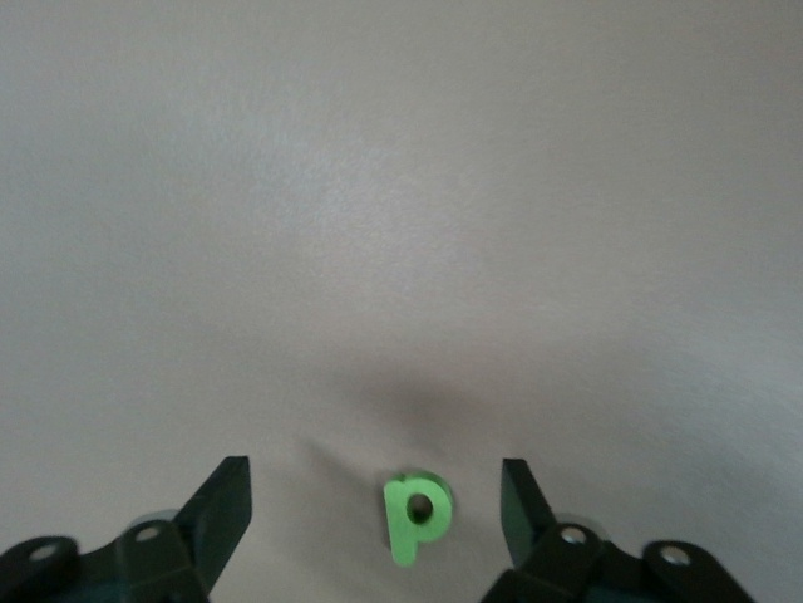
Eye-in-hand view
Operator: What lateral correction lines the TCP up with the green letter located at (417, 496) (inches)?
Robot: Right: 0.6 inches
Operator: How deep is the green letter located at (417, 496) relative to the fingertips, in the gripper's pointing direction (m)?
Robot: 0.021 meters
